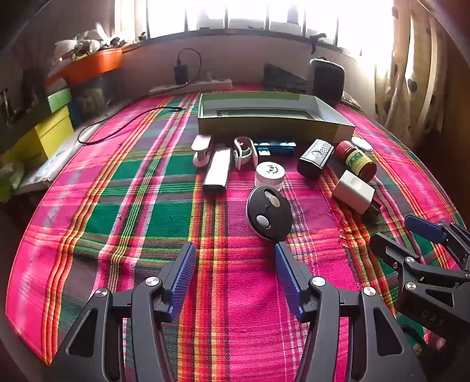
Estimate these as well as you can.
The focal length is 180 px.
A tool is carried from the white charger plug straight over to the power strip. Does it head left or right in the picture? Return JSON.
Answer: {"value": "left"}
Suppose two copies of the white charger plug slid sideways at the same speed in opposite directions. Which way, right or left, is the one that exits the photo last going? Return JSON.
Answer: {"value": "left"}
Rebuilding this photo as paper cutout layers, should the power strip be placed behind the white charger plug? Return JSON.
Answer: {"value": "yes"}
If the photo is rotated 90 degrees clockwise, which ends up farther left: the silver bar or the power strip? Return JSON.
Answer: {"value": "the silver bar"}
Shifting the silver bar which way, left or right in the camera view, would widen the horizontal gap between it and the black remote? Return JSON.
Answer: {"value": "left"}
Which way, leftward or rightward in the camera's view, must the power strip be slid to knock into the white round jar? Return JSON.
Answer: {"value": "rightward"}
